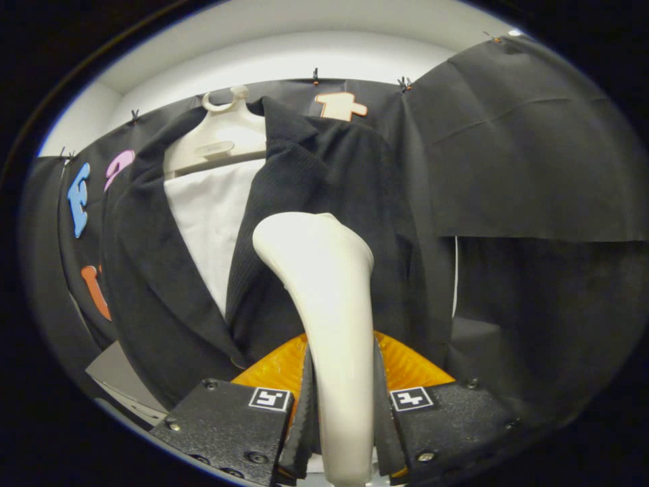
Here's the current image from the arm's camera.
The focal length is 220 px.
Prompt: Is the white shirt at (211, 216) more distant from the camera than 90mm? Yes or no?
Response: Yes.

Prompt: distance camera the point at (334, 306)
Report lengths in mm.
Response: Around 114mm.

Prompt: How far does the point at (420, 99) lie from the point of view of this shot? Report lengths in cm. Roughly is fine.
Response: Around 57cm.

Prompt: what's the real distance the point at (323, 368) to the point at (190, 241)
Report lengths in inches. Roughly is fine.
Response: Around 7in.

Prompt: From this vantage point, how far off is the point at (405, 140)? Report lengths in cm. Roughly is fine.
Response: Around 72cm.

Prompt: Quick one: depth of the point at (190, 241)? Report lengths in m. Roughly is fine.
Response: Around 0.18m.

